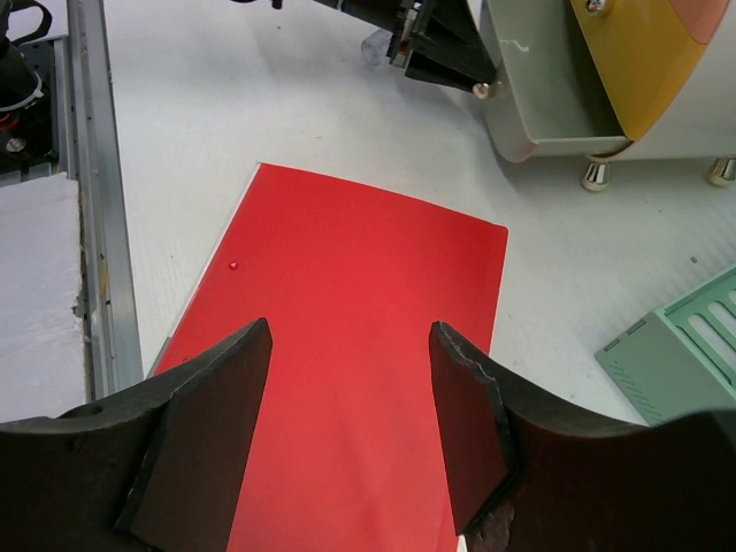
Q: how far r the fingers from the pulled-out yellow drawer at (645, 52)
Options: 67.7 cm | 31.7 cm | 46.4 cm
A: 31.7 cm
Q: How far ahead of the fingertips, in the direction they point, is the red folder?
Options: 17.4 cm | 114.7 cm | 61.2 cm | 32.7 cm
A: 17.4 cm
